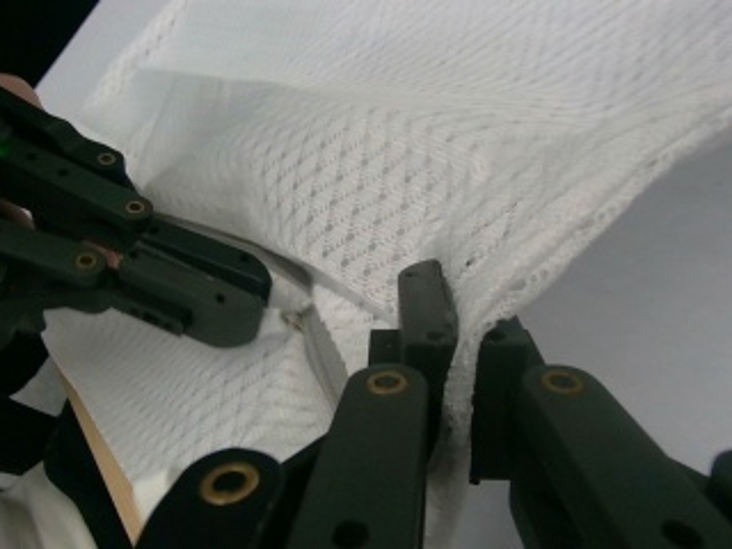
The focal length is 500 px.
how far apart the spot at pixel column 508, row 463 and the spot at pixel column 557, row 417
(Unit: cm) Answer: 2.0 centimeters.
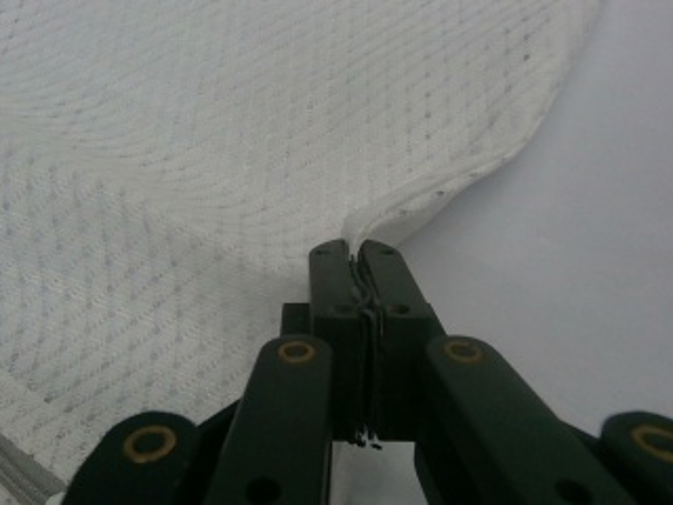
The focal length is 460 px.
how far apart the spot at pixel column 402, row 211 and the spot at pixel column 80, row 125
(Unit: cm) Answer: 11.4 centimeters.
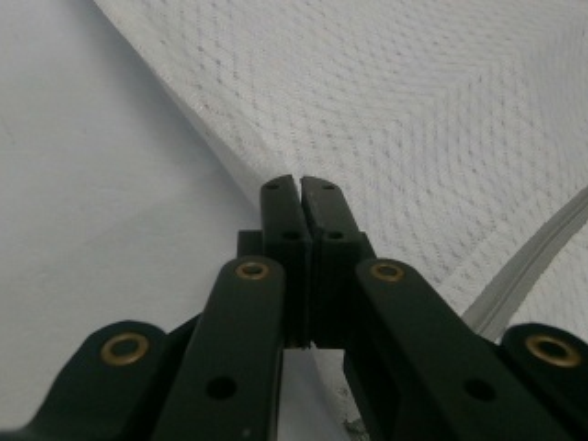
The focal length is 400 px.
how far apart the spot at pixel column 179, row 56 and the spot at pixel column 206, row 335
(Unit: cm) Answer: 11.0 centimeters.
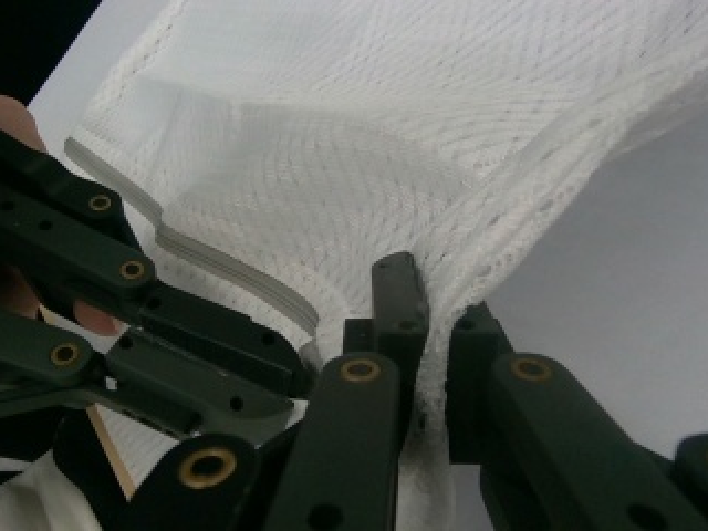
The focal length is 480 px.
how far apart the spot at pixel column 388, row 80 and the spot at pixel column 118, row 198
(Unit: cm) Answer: 11.0 centimeters.
